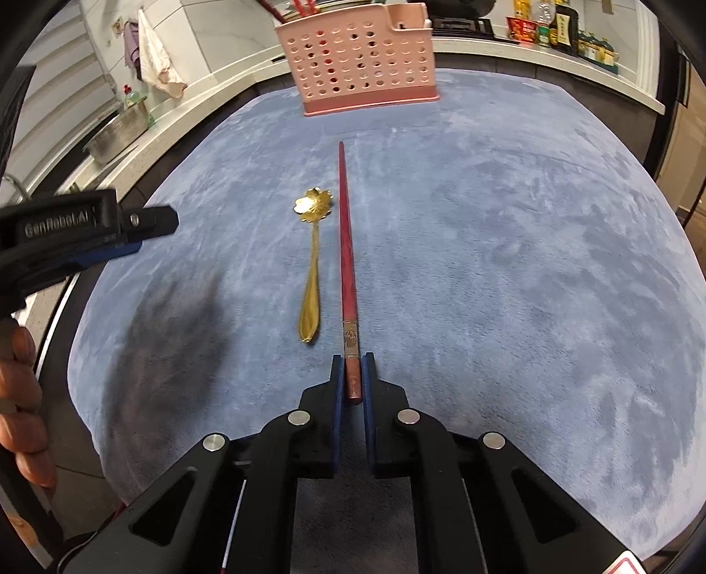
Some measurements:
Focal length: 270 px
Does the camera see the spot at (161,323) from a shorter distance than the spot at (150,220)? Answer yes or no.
no

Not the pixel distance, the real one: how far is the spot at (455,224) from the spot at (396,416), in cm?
~13 cm

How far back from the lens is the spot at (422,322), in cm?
~13 cm

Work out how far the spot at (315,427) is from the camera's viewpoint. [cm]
~7 cm

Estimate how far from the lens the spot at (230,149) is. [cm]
~33 cm

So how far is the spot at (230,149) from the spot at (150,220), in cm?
~28 cm

